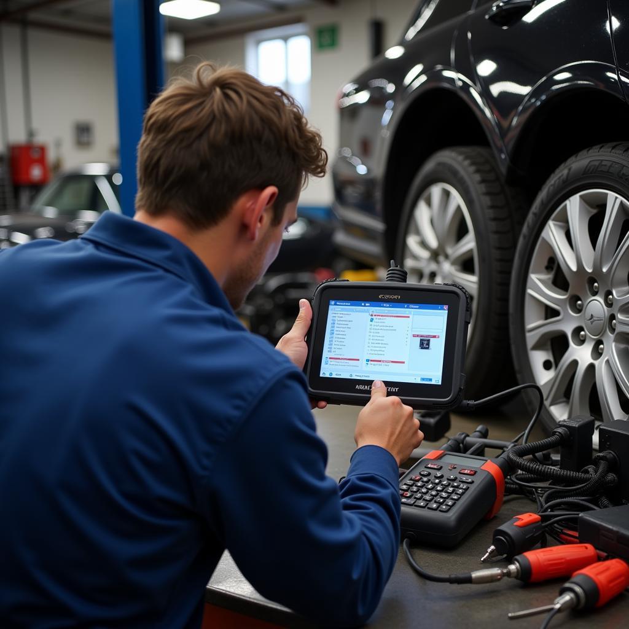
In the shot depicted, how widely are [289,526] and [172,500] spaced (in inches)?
5.5

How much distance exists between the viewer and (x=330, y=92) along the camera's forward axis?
12.0m

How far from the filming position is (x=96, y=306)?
0.91 m

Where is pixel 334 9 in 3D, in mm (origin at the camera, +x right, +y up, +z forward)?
(316, 4832, 11844)

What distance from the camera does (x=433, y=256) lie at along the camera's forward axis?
2.41m

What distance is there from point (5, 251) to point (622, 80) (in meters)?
1.26

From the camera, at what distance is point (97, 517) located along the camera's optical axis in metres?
0.86

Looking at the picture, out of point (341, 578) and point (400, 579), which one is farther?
point (400, 579)

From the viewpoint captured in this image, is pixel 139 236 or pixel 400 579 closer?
pixel 139 236

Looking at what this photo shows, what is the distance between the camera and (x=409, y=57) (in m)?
2.56

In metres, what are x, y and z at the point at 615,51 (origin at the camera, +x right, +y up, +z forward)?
(0.64, 0.56, 1.58)

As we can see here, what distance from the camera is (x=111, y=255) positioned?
0.98m

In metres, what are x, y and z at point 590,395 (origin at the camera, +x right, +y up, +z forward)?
(0.71, -0.21, 1.93)

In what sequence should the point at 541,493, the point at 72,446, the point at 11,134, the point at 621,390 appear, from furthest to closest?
the point at 11,134
the point at 621,390
the point at 541,493
the point at 72,446

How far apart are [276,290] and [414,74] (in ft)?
6.99

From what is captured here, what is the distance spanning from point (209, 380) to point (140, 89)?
2655 millimetres

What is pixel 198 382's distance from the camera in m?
0.86

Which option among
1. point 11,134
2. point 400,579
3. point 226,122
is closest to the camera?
point 226,122

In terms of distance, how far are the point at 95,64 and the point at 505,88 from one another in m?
14.2

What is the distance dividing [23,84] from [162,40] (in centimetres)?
1171

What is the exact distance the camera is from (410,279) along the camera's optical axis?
258 cm

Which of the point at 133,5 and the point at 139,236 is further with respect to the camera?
the point at 133,5

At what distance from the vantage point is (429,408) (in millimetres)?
1439
